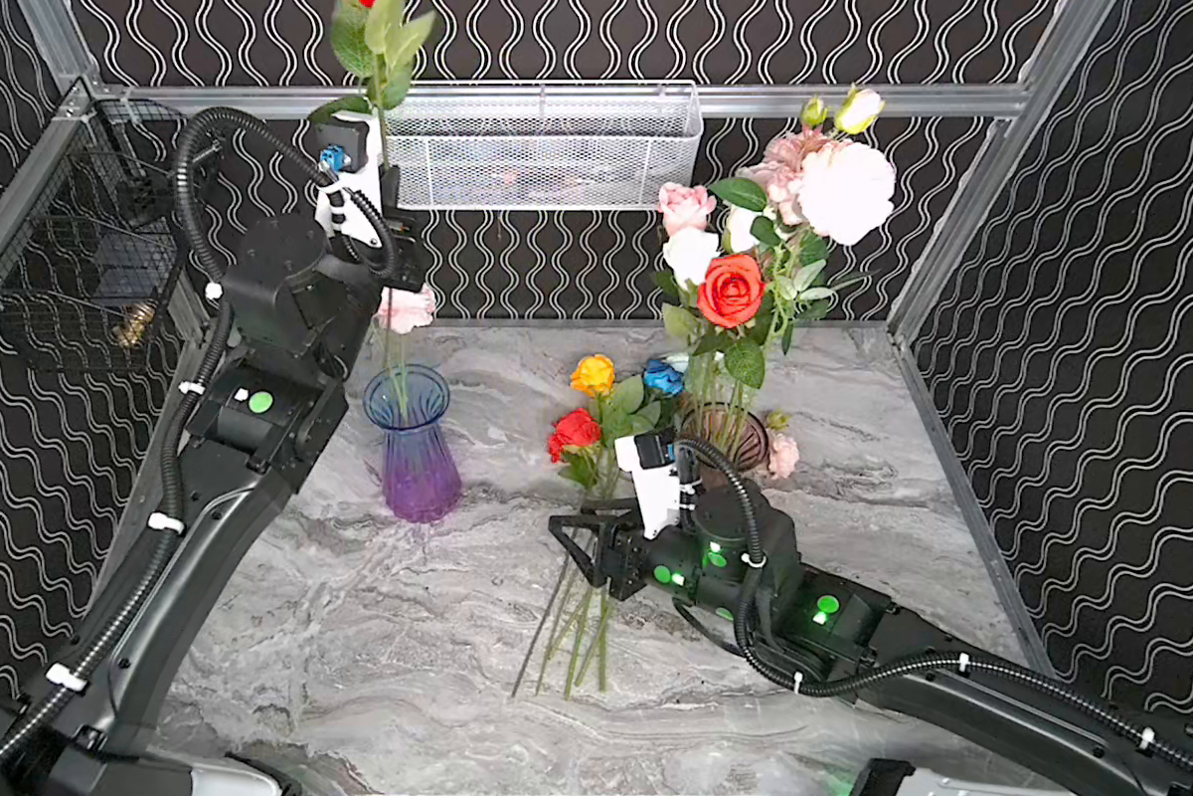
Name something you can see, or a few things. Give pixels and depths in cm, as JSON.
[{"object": "orange red rose stem", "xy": [732, 289], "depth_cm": 63.6}, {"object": "pink flower spray stem", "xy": [746, 260], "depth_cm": 63.5}]
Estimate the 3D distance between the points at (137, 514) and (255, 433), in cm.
69.4
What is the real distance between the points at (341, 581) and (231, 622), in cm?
13.9
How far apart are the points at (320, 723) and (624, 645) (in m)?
0.364
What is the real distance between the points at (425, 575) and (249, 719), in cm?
25.7
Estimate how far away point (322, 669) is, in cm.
87.4
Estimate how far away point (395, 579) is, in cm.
94.4
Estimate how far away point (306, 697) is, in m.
0.855
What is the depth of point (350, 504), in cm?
101.3
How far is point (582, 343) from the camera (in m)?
1.214
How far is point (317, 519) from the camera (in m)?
0.992
